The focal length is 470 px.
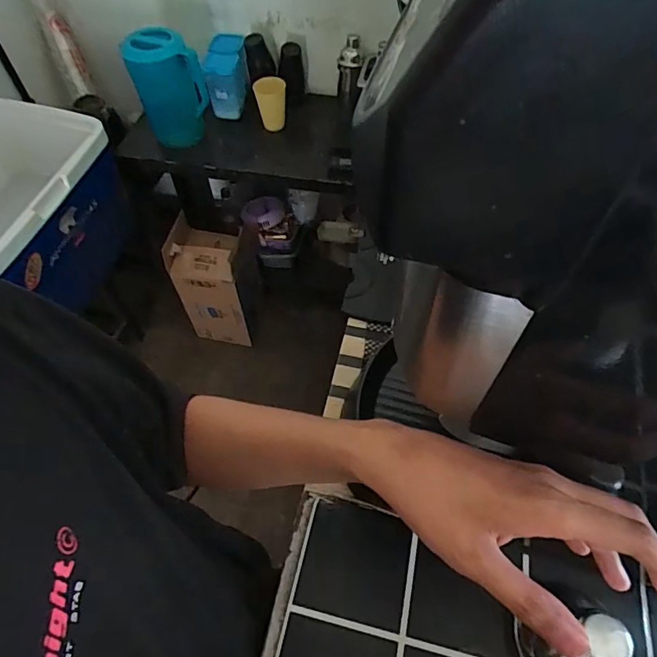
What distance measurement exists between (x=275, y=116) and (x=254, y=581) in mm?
1293

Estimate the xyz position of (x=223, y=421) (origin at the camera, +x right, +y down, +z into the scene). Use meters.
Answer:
(-0.082, 0.072, 0.365)

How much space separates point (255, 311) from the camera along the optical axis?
1818 mm

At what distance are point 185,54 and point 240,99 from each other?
0.288 m

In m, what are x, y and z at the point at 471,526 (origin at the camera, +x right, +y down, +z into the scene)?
(0.073, 0.101, 0.241)

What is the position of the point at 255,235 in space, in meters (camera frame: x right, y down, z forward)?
(-0.255, -0.327, 1.644)

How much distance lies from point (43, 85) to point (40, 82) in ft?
0.033

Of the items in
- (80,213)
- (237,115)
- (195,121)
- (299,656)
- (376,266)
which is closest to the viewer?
(299,656)

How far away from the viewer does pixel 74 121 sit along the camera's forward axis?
1.154 m

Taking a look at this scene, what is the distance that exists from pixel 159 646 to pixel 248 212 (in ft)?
5.204

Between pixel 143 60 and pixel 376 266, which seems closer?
pixel 376 266

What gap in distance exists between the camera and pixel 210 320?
5.355 ft

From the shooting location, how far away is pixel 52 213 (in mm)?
1052

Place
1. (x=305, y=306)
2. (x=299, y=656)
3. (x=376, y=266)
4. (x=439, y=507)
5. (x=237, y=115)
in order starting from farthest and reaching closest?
(x=305, y=306) > (x=237, y=115) > (x=376, y=266) > (x=299, y=656) > (x=439, y=507)

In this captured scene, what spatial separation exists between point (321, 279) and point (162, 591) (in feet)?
4.886

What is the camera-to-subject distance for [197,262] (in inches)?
56.61

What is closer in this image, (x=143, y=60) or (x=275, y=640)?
(x=275, y=640)

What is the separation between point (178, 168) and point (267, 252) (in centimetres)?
42.8

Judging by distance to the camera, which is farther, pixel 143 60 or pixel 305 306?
pixel 305 306

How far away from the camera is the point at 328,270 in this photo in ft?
5.601

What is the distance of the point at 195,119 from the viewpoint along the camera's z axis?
1284mm

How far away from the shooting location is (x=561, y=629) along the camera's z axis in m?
0.225

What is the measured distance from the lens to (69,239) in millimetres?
1086
